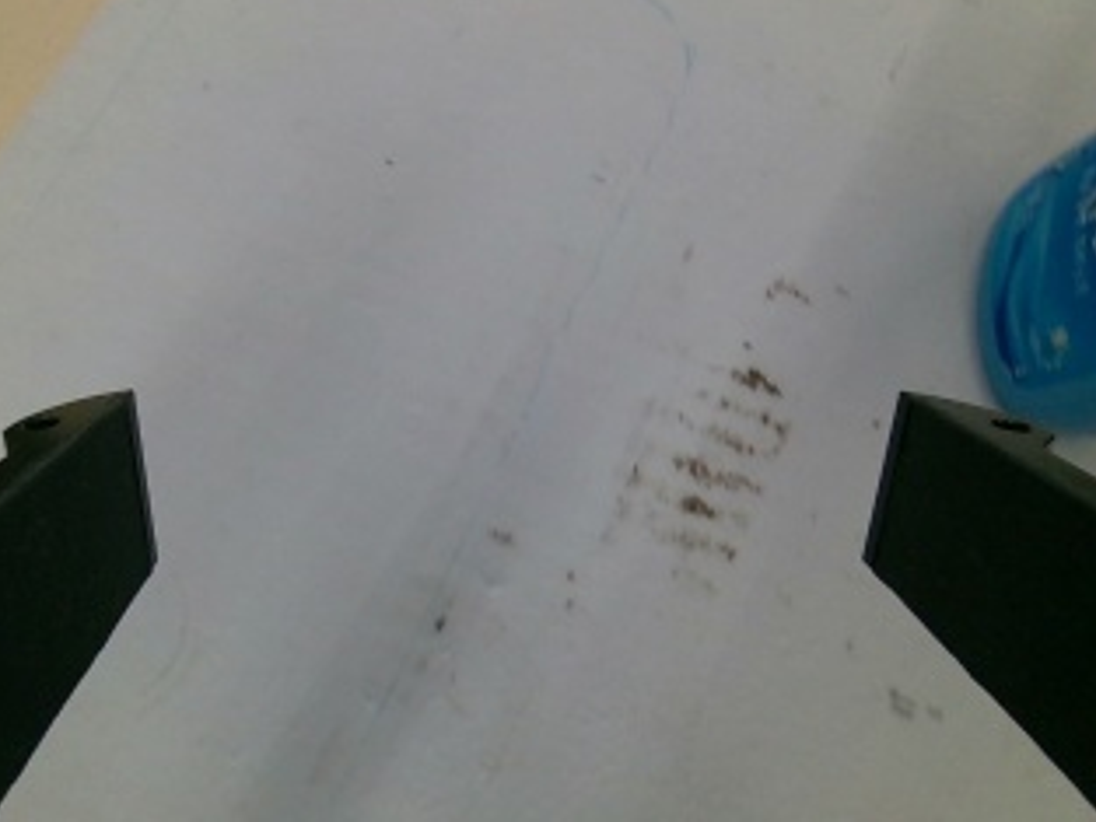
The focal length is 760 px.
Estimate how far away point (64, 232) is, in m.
0.26
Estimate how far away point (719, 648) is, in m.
0.22
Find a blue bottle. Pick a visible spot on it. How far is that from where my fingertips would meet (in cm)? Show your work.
Where the fingertips would meet: at (506, 452), depth ≈ 11.4 cm
Blue bottle: at (1083, 271), depth ≈ 20.5 cm
Ahead = object depth - fingertip depth = 20.5 - 11.4 = 9.1 cm
Right of the fingertips ≈ 16.5 cm
Down from the fingertips ≈ -4.3 cm
Total distance = sqrt(ahead^2 + right^2 + down^2) = sqrt(9.1^2 + 16.5^2 + (-4.3)^2) = 19.3 cm
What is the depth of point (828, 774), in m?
0.22
